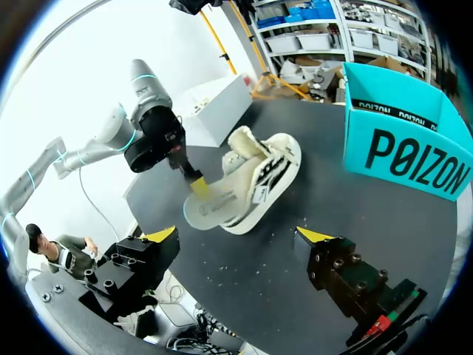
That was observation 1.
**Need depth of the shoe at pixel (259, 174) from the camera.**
264 millimeters

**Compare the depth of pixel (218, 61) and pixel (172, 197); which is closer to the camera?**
pixel (172, 197)

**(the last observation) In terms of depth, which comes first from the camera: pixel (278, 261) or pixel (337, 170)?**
pixel (278, 261)

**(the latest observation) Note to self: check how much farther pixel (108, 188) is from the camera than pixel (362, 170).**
950 millimeters

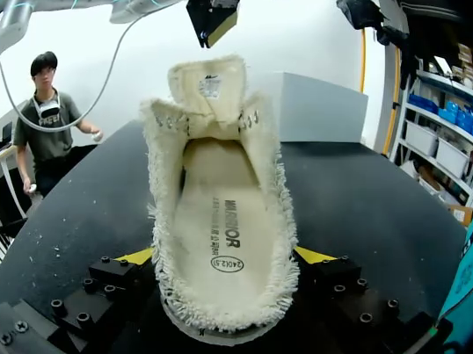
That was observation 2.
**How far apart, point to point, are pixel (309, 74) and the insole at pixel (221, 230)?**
1866 millimeters

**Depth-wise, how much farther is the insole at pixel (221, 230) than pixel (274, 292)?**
46 millimeters

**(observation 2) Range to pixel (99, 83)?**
1096 millimeters

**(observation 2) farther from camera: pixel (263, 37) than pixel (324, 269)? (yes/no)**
yes

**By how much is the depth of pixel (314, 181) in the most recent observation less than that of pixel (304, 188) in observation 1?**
74 millimeters

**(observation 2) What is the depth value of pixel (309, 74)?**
1500 millimeters

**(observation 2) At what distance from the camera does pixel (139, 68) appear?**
1157 millimeters

